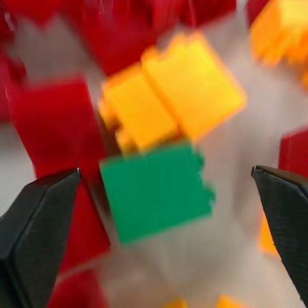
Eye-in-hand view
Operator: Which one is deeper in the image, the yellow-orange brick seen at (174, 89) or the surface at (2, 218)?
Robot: The yellow-orange brick seen at (174, 89).
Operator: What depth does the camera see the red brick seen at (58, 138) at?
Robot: 10.3 centimeters.
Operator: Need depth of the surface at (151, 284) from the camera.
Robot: 11.1 centimeters.
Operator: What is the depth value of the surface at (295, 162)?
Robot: 11.8 centimeters.
